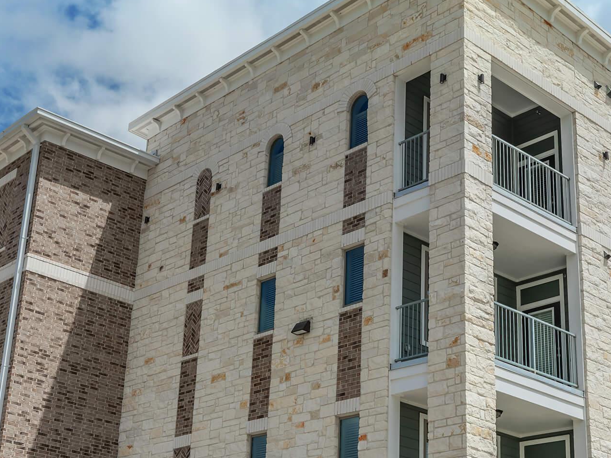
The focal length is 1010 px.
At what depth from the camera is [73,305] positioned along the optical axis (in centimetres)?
2220

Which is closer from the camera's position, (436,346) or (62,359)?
(436,346)

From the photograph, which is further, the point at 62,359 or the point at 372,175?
the point at 62,359

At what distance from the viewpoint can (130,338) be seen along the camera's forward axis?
22.9 meters

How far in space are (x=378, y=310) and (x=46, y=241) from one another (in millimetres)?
8506

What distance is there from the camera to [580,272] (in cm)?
1824

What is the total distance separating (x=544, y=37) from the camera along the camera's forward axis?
19526 mm

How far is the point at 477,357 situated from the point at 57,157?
11.5m

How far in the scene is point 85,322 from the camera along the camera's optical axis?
22.3m

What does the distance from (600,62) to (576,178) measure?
3186 mm

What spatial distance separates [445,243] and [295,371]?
4.00 meters

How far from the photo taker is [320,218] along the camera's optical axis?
1916 cm

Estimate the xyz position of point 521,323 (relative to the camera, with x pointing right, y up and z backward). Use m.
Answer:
(3.78, -1.65, -17.58)

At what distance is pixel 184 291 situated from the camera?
2194 cm

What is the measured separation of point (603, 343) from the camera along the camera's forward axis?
1812cm

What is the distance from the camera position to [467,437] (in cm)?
1489

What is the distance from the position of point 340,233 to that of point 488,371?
167 inches

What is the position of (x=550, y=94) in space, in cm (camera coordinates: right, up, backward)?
(467, 257, -1916)

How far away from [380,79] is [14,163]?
9488 millimetres

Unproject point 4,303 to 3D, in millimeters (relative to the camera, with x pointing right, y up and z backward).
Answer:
(-6430, -1588, -21947)
